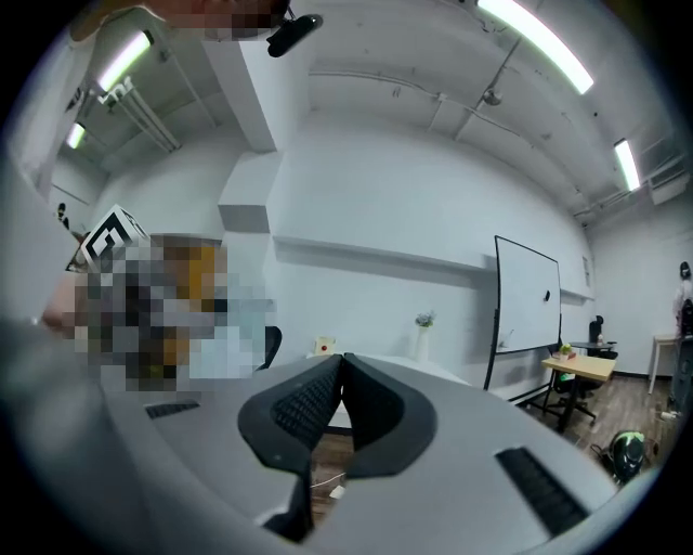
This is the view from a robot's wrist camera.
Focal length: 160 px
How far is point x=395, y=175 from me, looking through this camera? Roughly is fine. 4 ft
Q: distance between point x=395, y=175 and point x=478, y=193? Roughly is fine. 3 ft
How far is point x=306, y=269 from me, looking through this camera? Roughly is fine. 4 ft
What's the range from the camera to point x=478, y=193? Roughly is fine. 4 ft
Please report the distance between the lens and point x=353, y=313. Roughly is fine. 4 ft
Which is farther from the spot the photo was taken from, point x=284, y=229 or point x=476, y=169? point x=476, y=169
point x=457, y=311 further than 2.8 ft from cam yes
